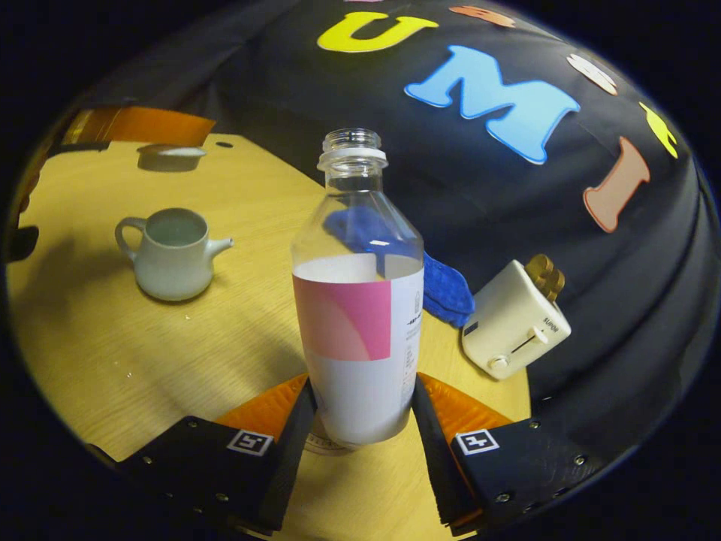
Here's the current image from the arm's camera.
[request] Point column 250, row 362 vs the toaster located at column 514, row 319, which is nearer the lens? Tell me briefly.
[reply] It's point column 250, row 362.
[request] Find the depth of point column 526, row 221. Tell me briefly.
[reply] About 0.391 m from the camera.
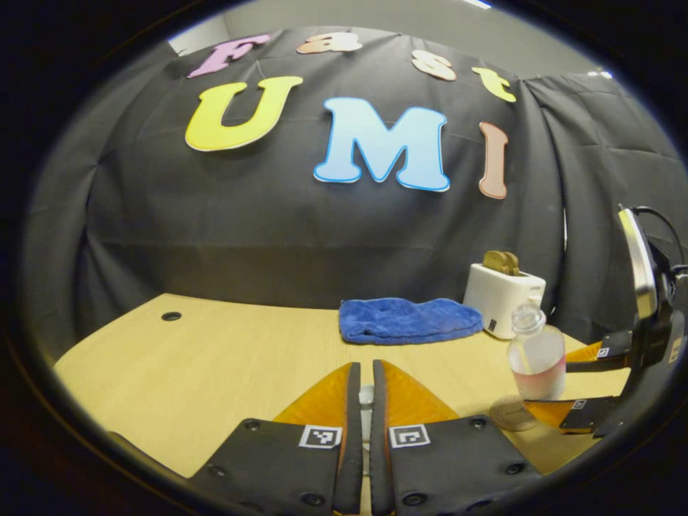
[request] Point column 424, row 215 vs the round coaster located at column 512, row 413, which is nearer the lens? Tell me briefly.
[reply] It's the round coaster located at column 512, row 413.
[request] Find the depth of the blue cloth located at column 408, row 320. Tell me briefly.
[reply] About 0.506 m from the camera.
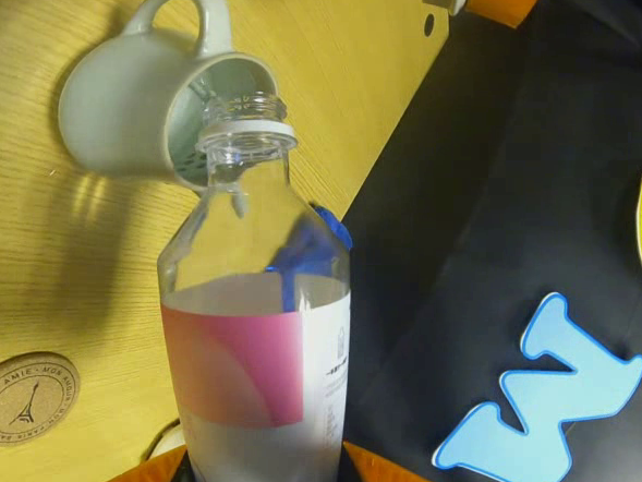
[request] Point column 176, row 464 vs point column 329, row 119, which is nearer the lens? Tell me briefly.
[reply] It's point column 176, row 464.
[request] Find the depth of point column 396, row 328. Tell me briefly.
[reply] About 0.483 m from the camera.
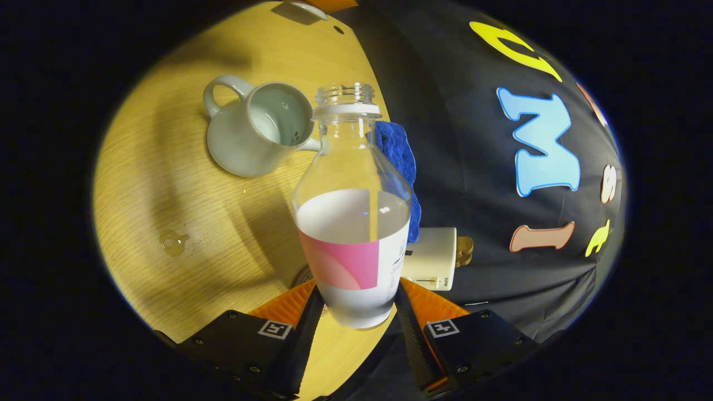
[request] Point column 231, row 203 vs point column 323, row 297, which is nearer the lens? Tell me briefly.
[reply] It's point column 323, row 297.
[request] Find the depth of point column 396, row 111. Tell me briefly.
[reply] About 0.428 m from the camera.
